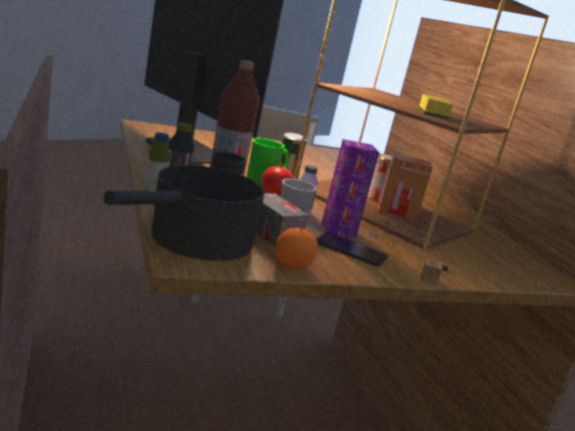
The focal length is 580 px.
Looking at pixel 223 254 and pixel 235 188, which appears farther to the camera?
pixel 235 188

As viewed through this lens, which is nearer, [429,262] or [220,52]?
[429,262]

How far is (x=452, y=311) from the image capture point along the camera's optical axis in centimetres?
174.8

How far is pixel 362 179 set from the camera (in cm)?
123.7

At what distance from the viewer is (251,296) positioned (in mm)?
2712

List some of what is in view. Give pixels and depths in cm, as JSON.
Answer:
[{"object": "box", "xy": [404, 187], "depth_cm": 144.5}, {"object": "monitor", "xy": [209, 43], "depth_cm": 154.5}, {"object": "bottle", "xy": [157, 160], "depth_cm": 122.9}, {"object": "pot", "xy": [200, 216], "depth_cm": 99.6}]

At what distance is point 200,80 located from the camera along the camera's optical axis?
157.1 cm

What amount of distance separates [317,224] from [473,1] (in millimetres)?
624

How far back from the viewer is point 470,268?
1267 millimetres

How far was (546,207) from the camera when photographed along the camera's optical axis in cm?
143.5

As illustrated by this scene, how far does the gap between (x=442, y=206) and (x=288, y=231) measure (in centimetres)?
79.9

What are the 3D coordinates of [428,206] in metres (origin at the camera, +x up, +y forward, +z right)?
(0.028, 1.675, 0.412)

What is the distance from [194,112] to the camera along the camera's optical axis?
1.60 metres

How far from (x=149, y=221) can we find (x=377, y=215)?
0.59 metres

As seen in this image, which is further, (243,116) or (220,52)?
(220,52)

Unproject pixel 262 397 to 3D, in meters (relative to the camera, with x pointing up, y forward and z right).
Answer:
(-0.643, 2.040, -0.090)

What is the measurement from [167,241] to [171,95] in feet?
2.59

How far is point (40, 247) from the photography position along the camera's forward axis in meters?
2.73
